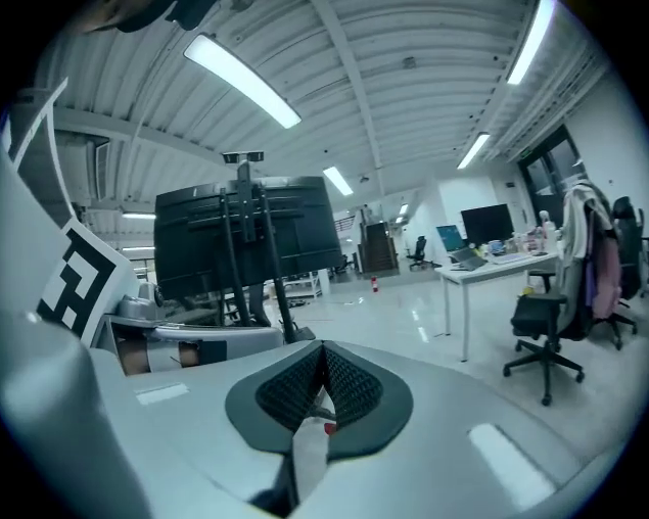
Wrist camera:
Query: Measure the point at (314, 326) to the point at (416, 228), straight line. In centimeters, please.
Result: 380.2
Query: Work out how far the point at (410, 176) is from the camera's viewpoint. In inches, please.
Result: 127.7
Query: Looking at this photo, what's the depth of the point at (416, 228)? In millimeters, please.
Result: 4019
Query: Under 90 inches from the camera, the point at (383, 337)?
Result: Yep
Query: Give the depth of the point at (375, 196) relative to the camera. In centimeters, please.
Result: 407.6
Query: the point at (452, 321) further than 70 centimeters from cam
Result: Yep
